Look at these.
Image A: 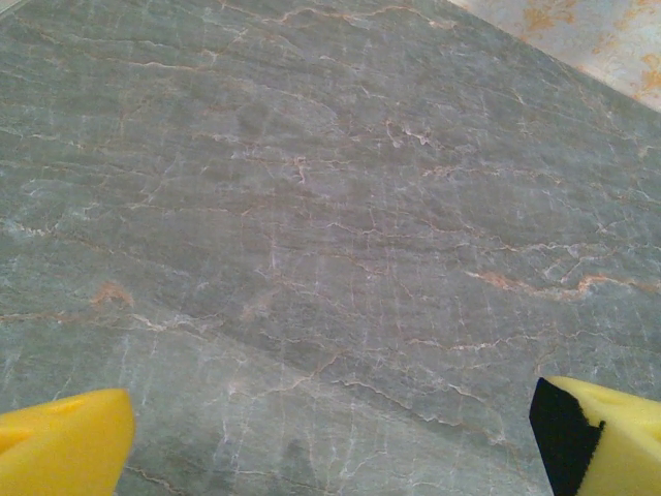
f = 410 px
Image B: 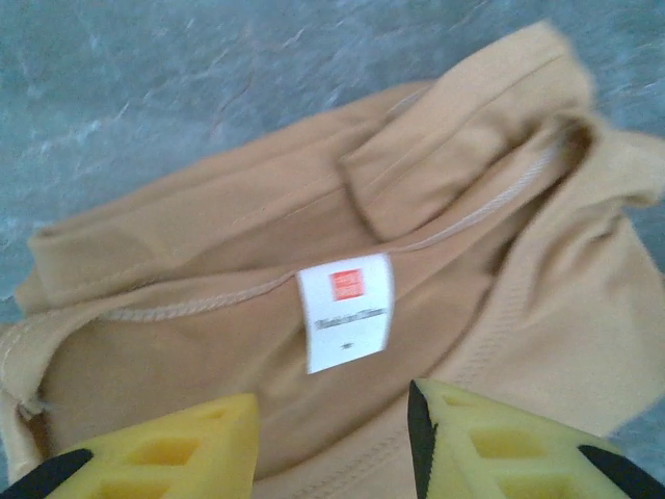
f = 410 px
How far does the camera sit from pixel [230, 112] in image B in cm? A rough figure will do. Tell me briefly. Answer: Maybe 14 centimetres.
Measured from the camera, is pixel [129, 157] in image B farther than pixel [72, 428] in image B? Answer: Yes
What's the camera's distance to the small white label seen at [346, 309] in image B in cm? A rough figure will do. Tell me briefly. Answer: It's roughly 11 centimetres from the lens.
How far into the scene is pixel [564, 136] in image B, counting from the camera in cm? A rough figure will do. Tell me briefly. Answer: Depth: 14 centimetres.
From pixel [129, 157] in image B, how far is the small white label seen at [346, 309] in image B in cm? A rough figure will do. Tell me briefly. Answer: About 9 centimetres.
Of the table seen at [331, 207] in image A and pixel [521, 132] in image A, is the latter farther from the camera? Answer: Yes
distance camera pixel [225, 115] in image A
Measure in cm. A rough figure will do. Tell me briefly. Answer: Around 28 centimetres.
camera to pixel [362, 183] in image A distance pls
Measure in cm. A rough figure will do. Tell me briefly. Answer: Somewhere near 29 centimetres.
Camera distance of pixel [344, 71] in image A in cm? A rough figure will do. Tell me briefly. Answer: That's 34 centimetres.
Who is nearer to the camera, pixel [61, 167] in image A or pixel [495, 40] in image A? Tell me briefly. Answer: The closer one is pixel [61, 167] in image A.
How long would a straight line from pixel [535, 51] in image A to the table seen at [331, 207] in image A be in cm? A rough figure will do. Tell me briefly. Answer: approx 33 centimetres
